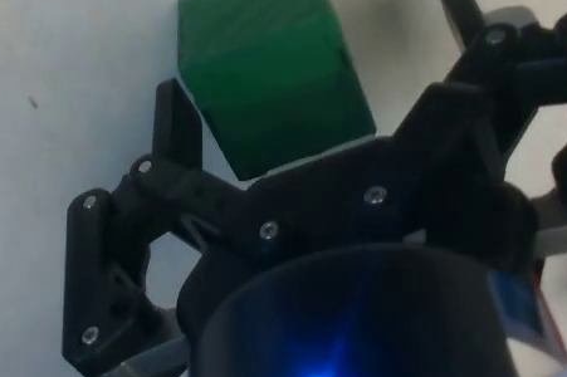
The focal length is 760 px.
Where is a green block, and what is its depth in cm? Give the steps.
Location: (267, 68)
Edges: (191, 93), (342, 36)
Size in the image = √((342 − 191)² + (93 − 36)²) = 161 px
Actual size ≈ 4.8 cm
Distance = focal length × actual size / size in the image = 760 × 4.8 / 161 = 22.7 cm
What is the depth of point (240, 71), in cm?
22.7
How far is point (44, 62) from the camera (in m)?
0.282
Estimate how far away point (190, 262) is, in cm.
34.8
